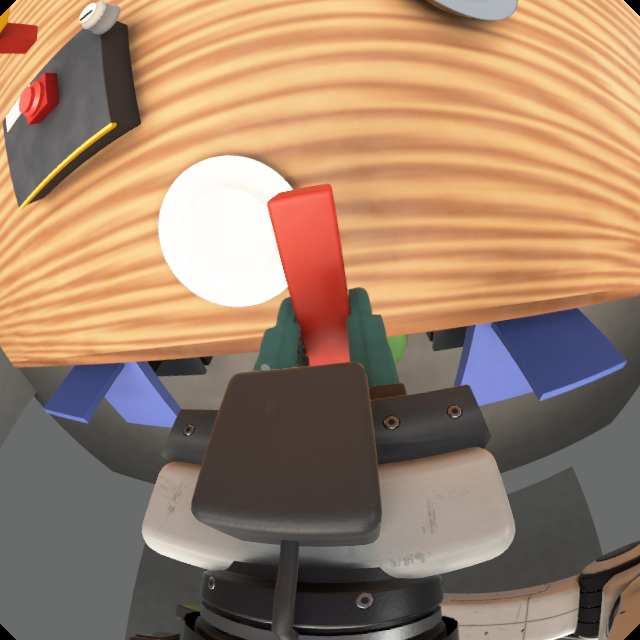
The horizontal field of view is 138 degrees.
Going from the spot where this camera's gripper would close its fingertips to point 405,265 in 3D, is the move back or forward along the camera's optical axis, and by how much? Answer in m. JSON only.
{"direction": "forward", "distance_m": 0.136}

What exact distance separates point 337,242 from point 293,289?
0.03 metres

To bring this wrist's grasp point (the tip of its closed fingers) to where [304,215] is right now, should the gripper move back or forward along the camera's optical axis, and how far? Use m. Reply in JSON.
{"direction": "back", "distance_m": 0.054}

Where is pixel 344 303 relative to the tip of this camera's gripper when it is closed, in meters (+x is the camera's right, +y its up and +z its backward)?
(0.008, 0.003, 0.030)

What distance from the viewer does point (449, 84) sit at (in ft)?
0.56

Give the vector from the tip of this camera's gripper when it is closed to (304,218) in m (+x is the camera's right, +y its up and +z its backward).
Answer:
(-0.011, 0.038, 0.053)

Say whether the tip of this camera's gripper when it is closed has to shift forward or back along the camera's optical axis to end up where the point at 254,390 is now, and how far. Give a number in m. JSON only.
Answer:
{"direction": "back", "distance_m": 0.105}

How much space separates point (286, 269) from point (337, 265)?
0.02 metres

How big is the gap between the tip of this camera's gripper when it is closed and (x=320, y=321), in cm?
2.5

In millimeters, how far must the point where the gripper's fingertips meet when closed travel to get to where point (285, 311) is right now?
30

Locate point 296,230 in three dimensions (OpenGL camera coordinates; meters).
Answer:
(-0.010, 0.038, -0.108)

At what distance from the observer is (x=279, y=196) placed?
106mm

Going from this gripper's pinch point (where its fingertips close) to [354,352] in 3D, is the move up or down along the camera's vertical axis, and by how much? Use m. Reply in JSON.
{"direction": "down", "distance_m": 0.018}

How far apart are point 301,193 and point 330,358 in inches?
3.51

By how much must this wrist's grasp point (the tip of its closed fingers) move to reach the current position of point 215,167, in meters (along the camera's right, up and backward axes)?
(-0.110, 0.150, -0.066)

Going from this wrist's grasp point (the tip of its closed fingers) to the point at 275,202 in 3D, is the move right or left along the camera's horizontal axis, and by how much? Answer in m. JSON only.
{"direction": "left", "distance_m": 0.022}

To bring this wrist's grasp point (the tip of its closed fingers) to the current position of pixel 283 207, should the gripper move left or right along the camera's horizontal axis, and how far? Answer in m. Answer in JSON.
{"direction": "left", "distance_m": 0.019}

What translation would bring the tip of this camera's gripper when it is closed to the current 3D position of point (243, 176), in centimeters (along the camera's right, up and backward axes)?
(-8.0, 13.9, -7.3)

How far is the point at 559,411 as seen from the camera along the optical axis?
1.99 m

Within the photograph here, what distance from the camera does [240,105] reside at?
0.645ft
